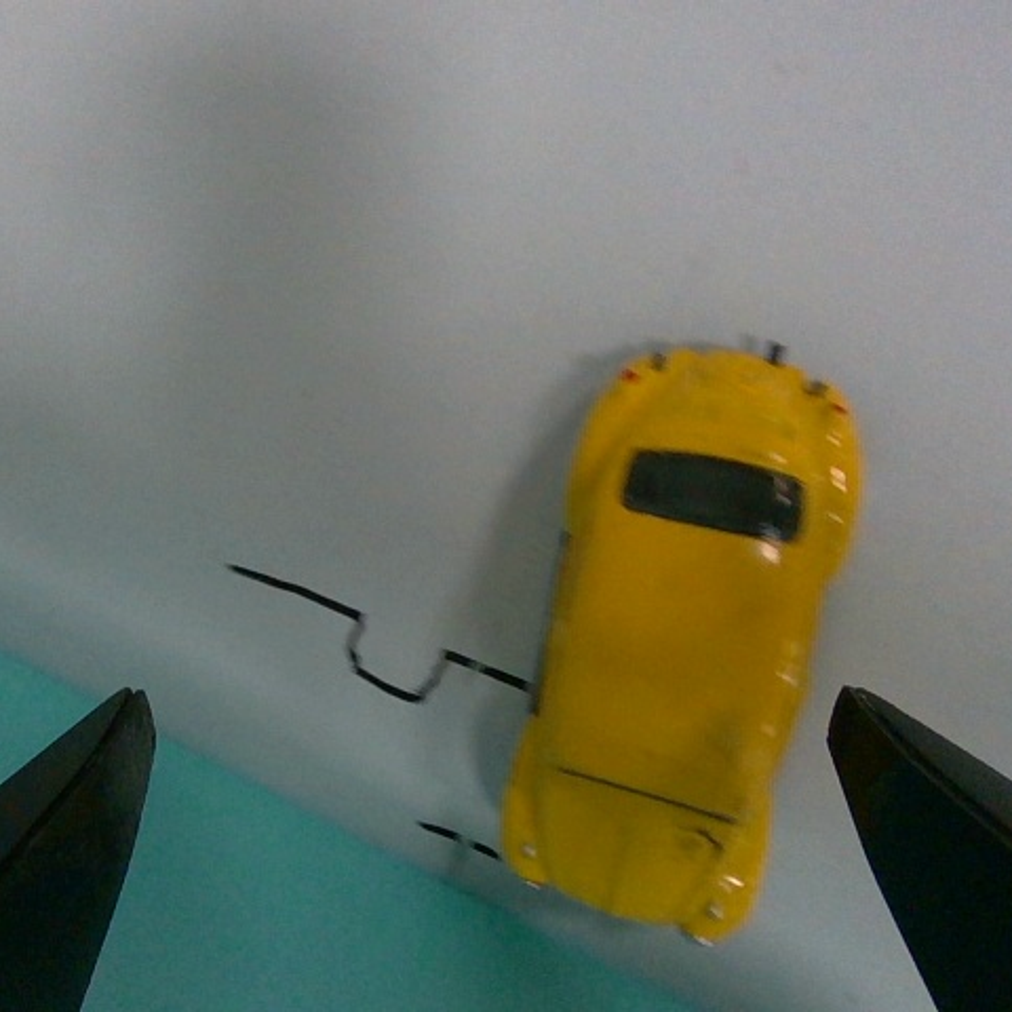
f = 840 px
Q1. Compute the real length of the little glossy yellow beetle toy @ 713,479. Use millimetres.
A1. It comes to about 103 millimetres.

